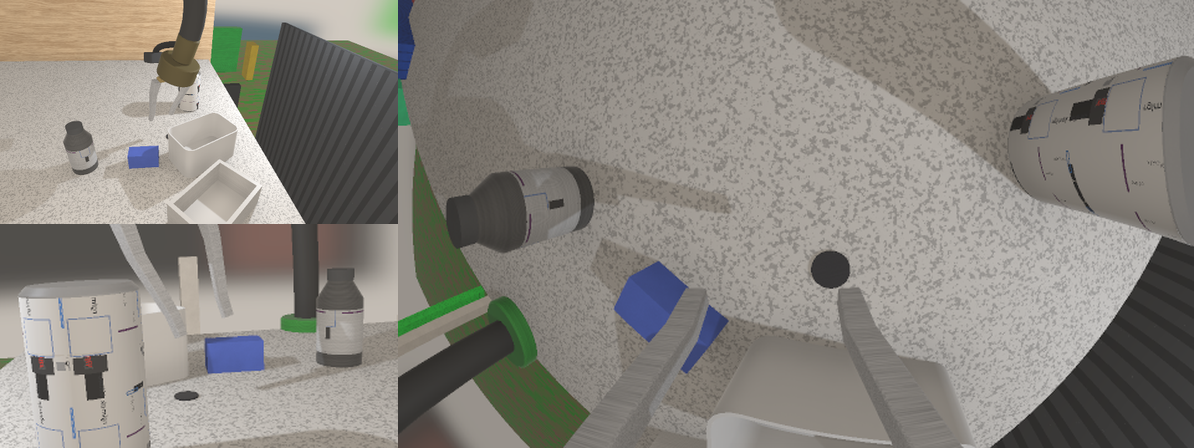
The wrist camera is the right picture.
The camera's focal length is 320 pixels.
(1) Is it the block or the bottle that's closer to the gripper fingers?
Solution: the block
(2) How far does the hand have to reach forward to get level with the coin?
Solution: 2.2 inches
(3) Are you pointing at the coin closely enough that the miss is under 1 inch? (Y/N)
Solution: N
